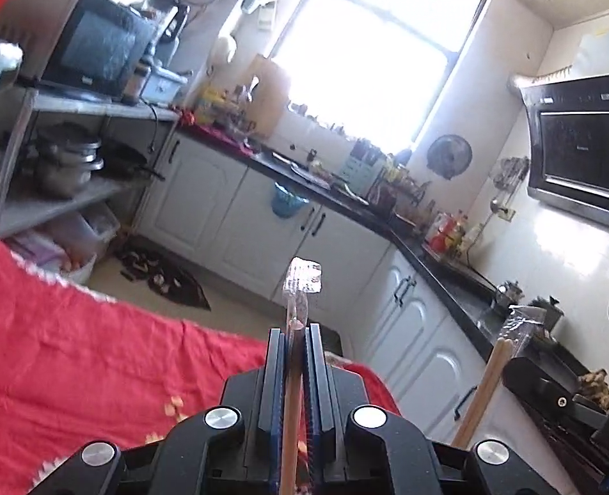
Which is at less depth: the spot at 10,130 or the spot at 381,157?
The spot at 10,130 is nearer the lens.
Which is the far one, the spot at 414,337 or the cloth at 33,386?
The spot at 414,337, by depth.
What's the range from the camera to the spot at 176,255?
The spot at 176,255 sits about 2.07 m away.
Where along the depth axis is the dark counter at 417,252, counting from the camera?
Approximately 1.71 m.
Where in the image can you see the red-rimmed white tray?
I can't see the red-rimmed white tray here.
